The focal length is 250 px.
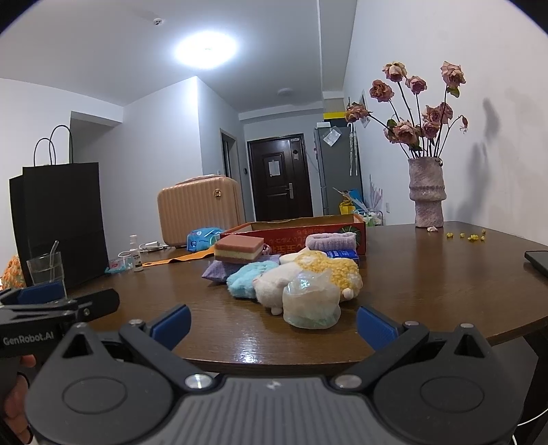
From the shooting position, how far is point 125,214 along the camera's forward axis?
328.7 cm

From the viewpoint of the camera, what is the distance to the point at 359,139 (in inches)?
113.83

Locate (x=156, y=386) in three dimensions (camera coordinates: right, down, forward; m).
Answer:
(-0.029, 0.034, 0.050)

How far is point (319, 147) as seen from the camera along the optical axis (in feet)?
10.452

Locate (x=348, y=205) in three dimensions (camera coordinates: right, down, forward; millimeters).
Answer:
(882, -497, 2946)

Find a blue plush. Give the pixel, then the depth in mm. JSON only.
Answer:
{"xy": [244, 282], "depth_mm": 356}

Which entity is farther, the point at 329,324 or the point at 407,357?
the point at 329,324

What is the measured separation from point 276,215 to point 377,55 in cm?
396.3

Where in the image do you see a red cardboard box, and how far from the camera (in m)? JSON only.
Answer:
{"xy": [343, 226], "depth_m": 0.522}

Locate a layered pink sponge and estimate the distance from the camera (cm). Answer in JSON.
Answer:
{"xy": [239, 248], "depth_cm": 42.4}

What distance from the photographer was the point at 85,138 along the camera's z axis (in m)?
3.163

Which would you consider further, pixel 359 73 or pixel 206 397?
pixel 359 73

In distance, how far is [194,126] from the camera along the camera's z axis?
290.9 cm

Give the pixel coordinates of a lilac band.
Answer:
(331, 240)

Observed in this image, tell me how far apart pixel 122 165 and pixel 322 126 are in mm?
2927

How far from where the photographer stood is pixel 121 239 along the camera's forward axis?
11.091ft

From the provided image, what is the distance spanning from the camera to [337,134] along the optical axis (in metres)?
3.097

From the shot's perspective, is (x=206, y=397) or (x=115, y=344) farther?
(x=115, y=344)

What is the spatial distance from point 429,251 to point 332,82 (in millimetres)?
3676

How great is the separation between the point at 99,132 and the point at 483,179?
465.3 cm

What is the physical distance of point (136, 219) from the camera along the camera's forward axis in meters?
3.268
